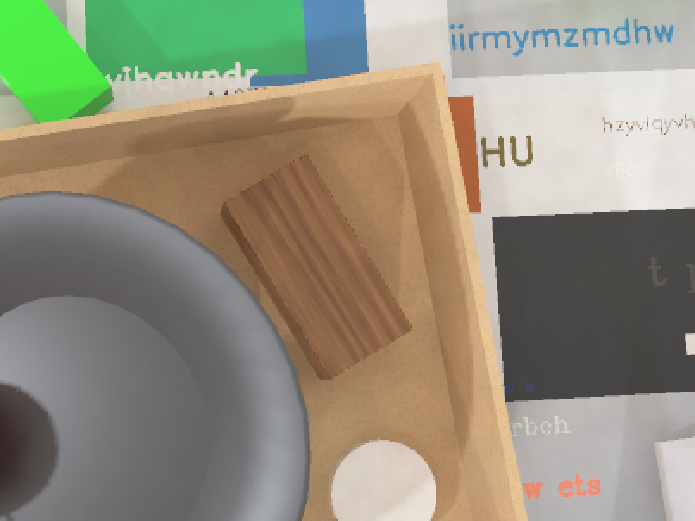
**Question:** Based on this photo, what's the distance between the block located at (314, 268) and the point at (80, 288)?
**Answer:** approx. 0.132 m

**Question:** Measure how much further back the cap located at (381, 494) is relative to the point at (114, 509).
**Answer:** approx. 0.079 m

**Question:** The point at (409, 238) is how far from the camera?
**Answer:** approx. 0.552 m

**Question:** How far from the camera would you say the point at (261, 494) is?
**Answer:** approx. 0.419 m

